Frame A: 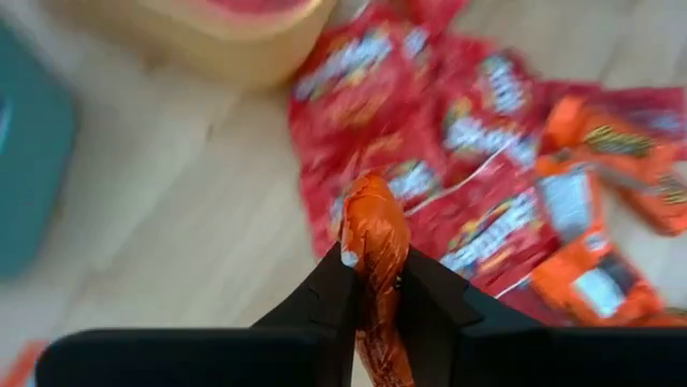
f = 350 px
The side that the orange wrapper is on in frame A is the right.
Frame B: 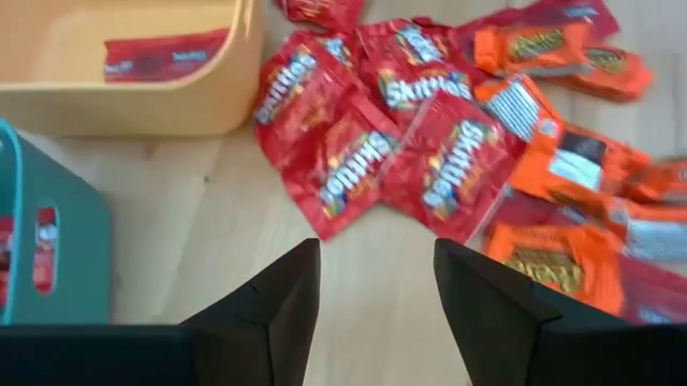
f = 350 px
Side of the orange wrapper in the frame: right.
